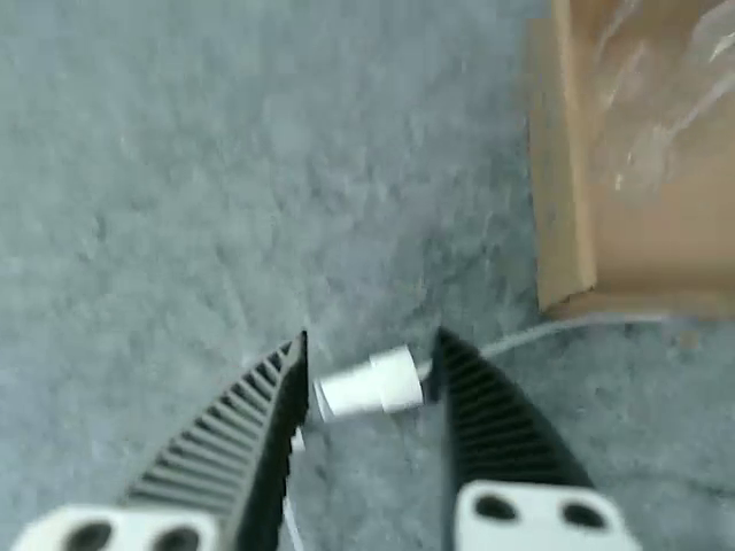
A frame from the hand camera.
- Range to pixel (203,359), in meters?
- 0.230 m
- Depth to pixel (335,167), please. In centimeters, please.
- 24.3 cm
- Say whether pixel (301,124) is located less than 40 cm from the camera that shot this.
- yes
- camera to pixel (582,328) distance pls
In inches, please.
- 8.6 in
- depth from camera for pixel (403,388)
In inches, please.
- 8.3 in
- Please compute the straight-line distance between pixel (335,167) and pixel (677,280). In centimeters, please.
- 15.7 cm
